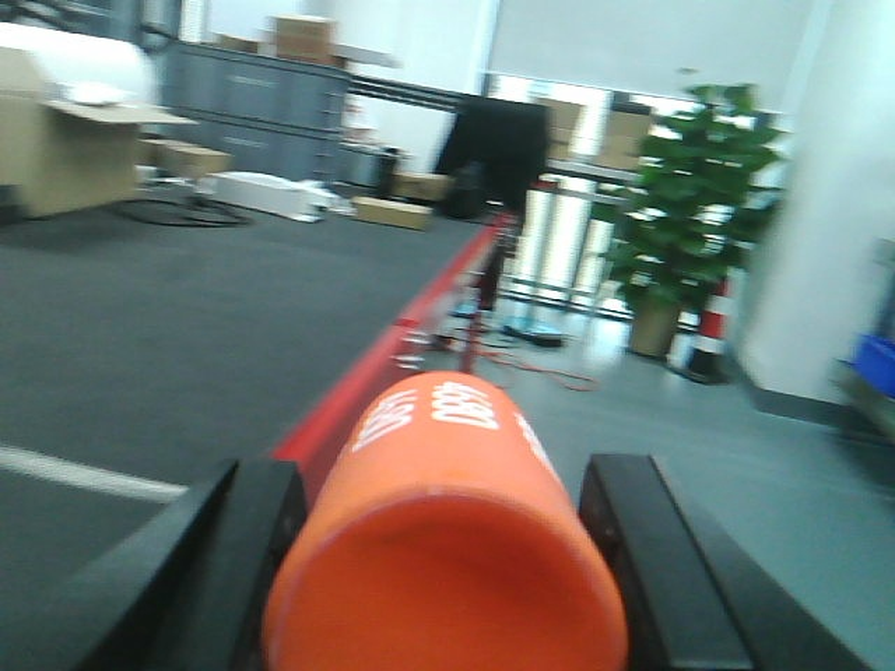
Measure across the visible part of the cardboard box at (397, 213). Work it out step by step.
True size ≈ 23.4 cm
Endpoints: (355, 207), (429, 219)
Size in the image = √((429 - 355)² + (219 - 207)²) = 75 px
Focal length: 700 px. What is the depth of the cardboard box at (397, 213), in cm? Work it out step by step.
Depth = focal length × true size / size in the image = 700 × 23.4 / 75 = 218.4 cm
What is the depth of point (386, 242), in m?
1.932
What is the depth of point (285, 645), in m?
0.093
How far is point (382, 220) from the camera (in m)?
2.217
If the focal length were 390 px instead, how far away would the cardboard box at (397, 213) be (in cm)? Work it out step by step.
Depth = focal length × true size / size in the image = 390 × 23.4 / 75 = 121.7 cm
